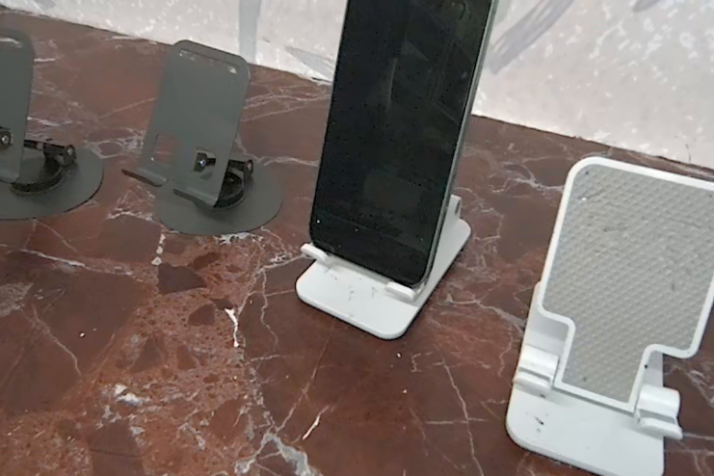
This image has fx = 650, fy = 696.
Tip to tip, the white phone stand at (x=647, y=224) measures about 0.12 m.
